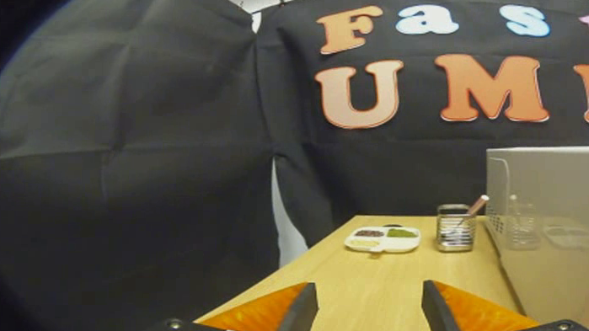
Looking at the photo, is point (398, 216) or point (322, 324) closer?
point (322, 324)

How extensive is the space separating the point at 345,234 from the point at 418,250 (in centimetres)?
22.6

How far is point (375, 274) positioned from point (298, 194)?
706mm

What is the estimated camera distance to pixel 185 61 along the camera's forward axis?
833 millimetres

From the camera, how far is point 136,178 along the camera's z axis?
0.647 meters

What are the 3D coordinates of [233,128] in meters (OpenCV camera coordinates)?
(-0.233, -0.157, 0.994)

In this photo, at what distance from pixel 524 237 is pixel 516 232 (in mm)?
44

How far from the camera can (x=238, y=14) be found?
1103 mm

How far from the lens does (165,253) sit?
0.697 meters

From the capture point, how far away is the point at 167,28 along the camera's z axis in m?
0.763

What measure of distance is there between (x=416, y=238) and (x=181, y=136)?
0.743 metres

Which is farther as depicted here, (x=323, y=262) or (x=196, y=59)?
(x=196, y=59)

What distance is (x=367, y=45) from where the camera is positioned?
0.918m

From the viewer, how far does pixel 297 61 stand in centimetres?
109.5

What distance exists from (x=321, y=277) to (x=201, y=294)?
0.551m

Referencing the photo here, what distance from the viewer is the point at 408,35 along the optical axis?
831 mm

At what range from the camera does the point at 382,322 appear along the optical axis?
273mm

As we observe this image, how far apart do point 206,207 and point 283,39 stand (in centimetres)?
87.7

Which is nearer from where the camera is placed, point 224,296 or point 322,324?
point 322,324

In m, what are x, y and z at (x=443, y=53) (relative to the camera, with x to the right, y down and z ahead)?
(0.493, -0.469, 0.772)

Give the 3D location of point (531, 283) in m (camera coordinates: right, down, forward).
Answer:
(0.261, 0.156, 0.190)
